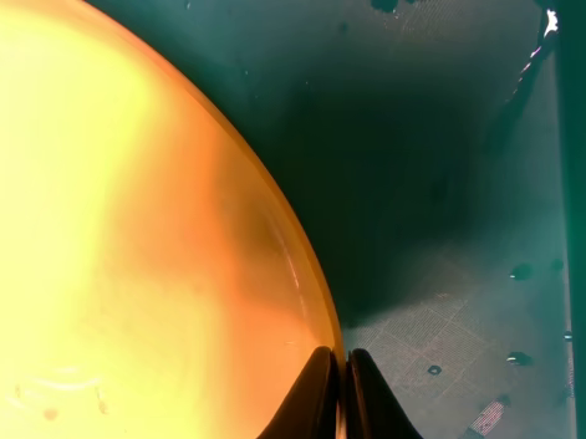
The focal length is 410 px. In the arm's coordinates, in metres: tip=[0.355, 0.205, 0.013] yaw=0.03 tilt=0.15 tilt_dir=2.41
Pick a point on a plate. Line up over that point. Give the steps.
Plate: pixel (108, 224)
Going straight down, the gripper lands at: (345, 335)
Offset right in the picture ≈ -0.060 m
Offset up in the picture ≈ 0.030 m
Picture right, in the arm's axes = (cos(yaw), sin(yaw)) = (cos(0.03), sin(0.03)) = (1.000, 0.030)
Picture up, in the arm's axes = (-sin(yaw), cos(yaw)) = (-0.030, 1.000)
Move = offset right × picture right + offset up × picture up = -0.060 × (1.000, 0.030) + 0.030 × (-0.030, 1.000) = (-0.061, 0.028) m
Goal = tip + move = (0.355, 0.205) + (-0.061, 0.028) = (0.294, 0.233) m
Length of the move = √((-0.061)² + 0.028²) = 0.067 m
Already lined up (within 0.02 m)? 0.067 ≥ 0.02, so no
